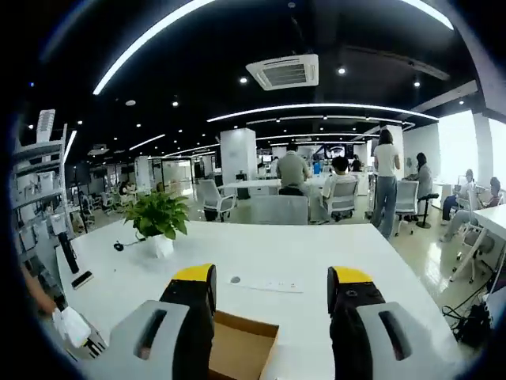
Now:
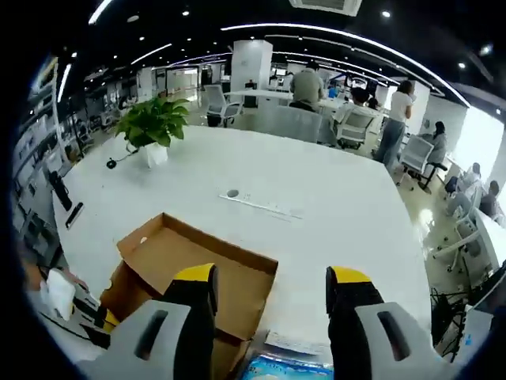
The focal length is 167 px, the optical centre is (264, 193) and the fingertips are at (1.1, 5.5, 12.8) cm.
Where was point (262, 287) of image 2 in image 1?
[263, 347]
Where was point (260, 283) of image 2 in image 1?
[262, 344]
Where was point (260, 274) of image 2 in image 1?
[261, 338]
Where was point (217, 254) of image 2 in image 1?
[221, 324]
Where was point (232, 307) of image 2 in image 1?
[235, 367]
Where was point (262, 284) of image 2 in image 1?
[263, 345]
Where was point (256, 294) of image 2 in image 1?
[258, 354]
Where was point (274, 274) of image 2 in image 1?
[275, 336]
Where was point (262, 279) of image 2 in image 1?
[263, 341]
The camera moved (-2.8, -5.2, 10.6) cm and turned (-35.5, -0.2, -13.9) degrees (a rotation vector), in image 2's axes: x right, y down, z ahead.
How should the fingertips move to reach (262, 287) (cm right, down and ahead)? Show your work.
Match in image 1: (263, 347)
Lens distortion: too large to triangulate
Depth ≈ 26.3 cm
Right of the camera ≈ -0.5 cm
Down from the camera ≈ 16.6 cm
From the fingertips = (right, down, depth) - fingertips = (-0.5, 16.6, 26.3) - (1.1, 5.5, 12.8) = (-1.6, 11.1, 13.5) cm
Would the fingertips close on that exact spot? no
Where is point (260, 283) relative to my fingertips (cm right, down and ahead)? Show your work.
Match in image 1: (262, 344)
Lens distortion: too large to triangulate
Depth ≈ 26.8 cm
Right of the camera ≈ -0.8 cm
Down from the camera ≈ 16.0 cm
From the fingertips = (right, down, depth) - fingertips = (-0.8, 16.0, 26.8) - (1.1, 5.5, 12.8) = (-1.9, 10.5, 14.0) cm
Would the fingertips close on that exact spot? no
